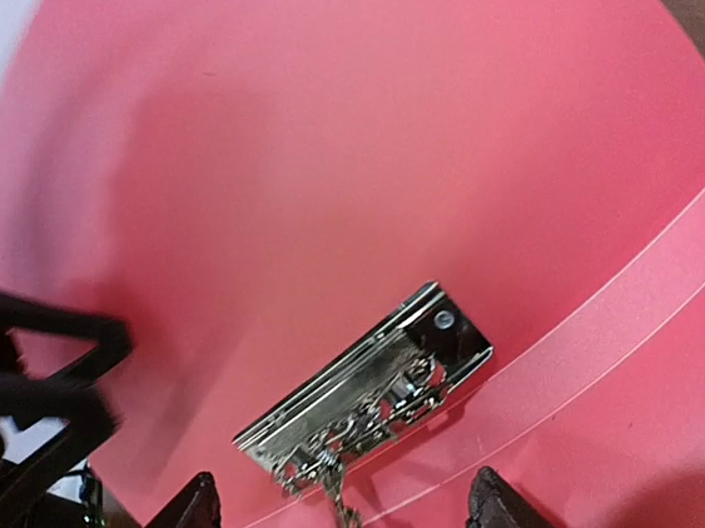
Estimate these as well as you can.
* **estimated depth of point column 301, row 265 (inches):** 5.3
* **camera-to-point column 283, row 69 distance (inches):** 4.9
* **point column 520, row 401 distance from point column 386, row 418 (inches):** 1.7
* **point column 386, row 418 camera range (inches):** 5.2
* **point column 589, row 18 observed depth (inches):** 3.9
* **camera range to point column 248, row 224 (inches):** 5.3
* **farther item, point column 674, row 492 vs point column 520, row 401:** point column 520, row 401
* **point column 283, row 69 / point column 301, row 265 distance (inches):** 2.5
